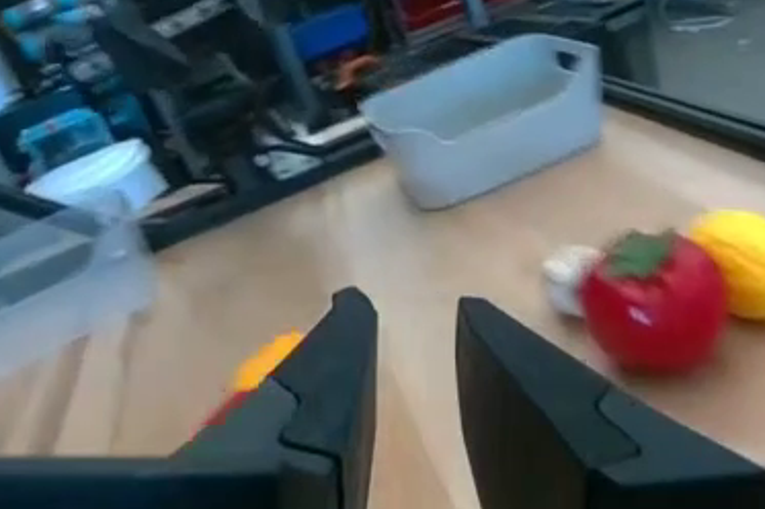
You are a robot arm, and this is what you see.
Were the red tomato at (651, 294) dragged directly toward the gripper, would it drift right or left in this view?
=> Left.
Dragging the green calyx to the left in the image: away from the centre or toward the centre?
=> Toward the centre.
If horizontal pixel positions are counted from the image's left edge, is the green calyx's value larger or smaller than the gripper's?
=> Larger.
